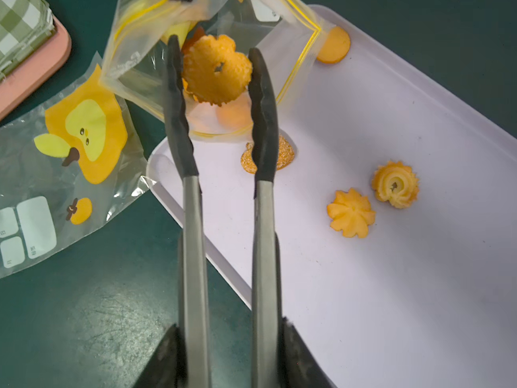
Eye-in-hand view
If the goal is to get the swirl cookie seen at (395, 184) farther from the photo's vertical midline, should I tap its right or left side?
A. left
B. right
A.
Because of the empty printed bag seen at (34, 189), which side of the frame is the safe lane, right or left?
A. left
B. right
B.
